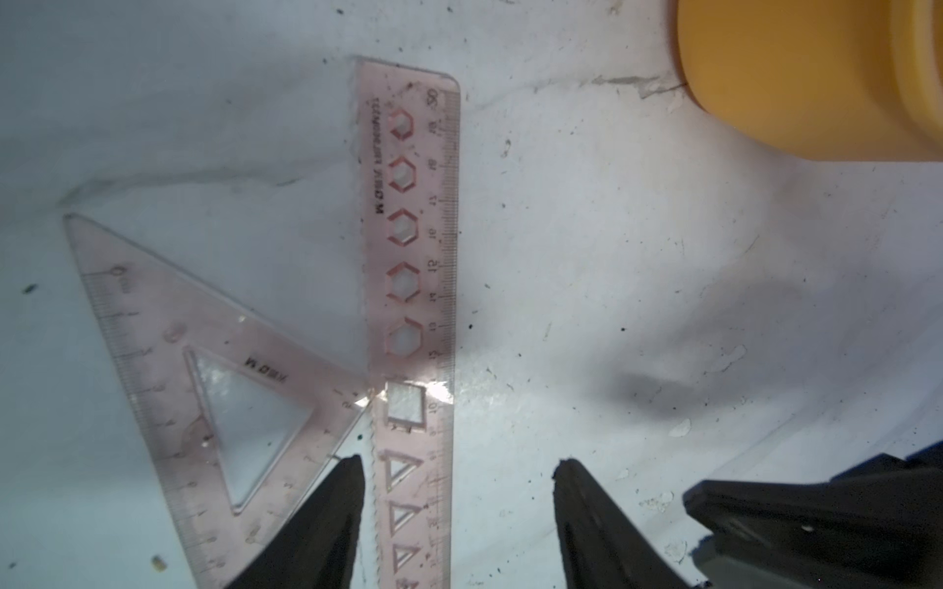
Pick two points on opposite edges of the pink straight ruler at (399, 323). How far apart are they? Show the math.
Real size ≈ 3.1 cm
Edges: (365, 323), (455, 325)
Apparent size = √((455 − 365)² + (325 − 323)²) = 90 px
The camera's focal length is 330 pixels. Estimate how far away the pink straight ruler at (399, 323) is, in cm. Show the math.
Distance = focal length × real size ÷ apparent size = 330 × 3.1 ÷ 90 = 11.4 cm
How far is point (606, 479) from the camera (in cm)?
17.6
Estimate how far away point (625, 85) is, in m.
0.13
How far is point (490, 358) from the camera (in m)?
0.13
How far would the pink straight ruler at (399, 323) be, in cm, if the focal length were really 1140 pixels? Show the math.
Distance = focal length × real size ÷ apparent size = 1140 × 3.1 ÷ 90 = 39.3 cm
